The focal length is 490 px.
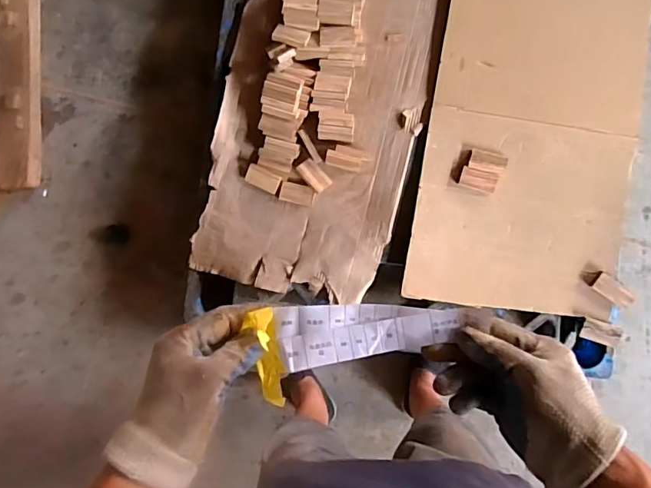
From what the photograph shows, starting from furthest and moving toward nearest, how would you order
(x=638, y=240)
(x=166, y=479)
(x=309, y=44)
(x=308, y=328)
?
(x=638, y=240) > (x=309, y=44) > (x=308, y=328) > (x=166, y=479)

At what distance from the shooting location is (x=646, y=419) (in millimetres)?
1271

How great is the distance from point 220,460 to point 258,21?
1.124 m

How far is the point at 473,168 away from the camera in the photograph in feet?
3.683

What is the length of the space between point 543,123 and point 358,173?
1.438 feet

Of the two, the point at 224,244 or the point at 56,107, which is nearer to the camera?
the point at 224,244

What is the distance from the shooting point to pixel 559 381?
0.380 m

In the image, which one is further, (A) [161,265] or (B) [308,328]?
(A) [161,265]

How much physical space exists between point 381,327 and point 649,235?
1069mm

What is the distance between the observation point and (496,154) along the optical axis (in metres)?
1.115

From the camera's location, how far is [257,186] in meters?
1.156

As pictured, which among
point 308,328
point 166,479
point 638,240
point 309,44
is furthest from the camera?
point 638,240

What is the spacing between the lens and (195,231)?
1.171 metres

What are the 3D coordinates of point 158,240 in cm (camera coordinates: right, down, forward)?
(-45.3, -1.2, 130.9)

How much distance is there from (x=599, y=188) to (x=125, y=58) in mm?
1248

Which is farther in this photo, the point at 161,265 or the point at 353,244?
the point at 161,265

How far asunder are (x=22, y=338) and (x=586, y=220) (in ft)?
4.831

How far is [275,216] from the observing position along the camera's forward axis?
1.159 m

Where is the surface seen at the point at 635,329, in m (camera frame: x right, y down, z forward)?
(0.763, 0.206, 1.256)

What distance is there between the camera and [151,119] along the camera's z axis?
1.314 m

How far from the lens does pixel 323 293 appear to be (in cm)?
115.4

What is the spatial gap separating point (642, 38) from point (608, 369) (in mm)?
724

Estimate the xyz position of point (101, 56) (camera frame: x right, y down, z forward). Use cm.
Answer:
(-62.8, -52.7, 130.6)
